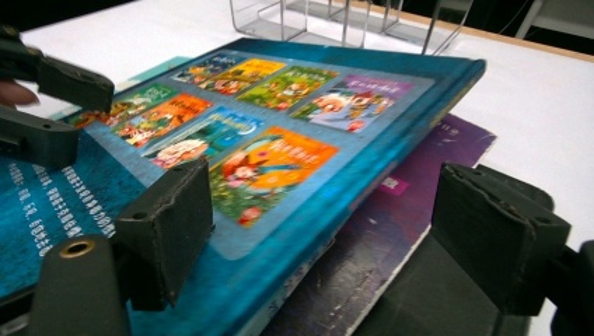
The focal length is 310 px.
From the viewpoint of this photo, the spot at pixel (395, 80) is 176 millimetres away.
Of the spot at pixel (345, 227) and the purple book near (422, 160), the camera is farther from the purple book near (422, 160).
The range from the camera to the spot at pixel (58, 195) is 138 millimetres.
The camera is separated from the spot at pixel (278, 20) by 403 millimetres.
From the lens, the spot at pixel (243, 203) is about 103 millimetres away.
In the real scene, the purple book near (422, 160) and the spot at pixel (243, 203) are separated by 106 millimetres, point to point.
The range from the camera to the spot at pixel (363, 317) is 108 millimetres.
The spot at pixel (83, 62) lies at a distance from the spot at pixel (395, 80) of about 340 millimetres.
